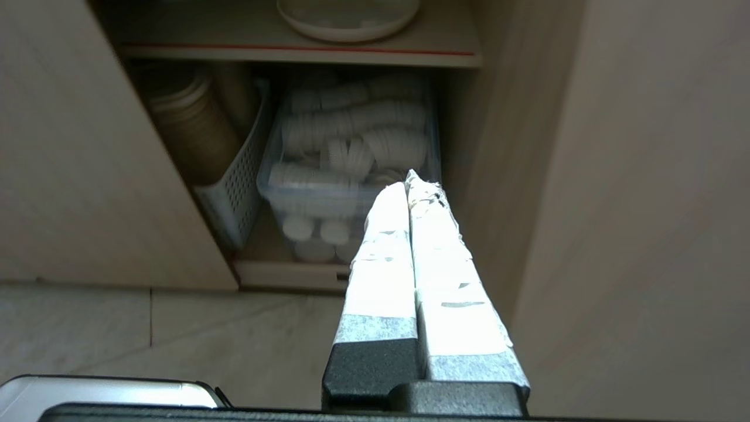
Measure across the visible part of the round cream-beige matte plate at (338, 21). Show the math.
Actual size ≈ 16.7 cm
Endpoints: (286, 21), (409, 21)
Size in the image = 409 - 286 = 123 px
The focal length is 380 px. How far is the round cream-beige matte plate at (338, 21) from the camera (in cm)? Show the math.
Depth = focal length × actual size / size in the image = 380 × 16.7 / 123 = 51.6 cm
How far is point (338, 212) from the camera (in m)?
0.629
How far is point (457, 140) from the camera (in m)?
0.593
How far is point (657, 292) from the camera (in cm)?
19.8
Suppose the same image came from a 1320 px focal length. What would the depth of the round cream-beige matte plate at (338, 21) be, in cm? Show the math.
Depth = focal length × actual size / size in the image = 1320 × 16.7 / 123 = 179.2 cm
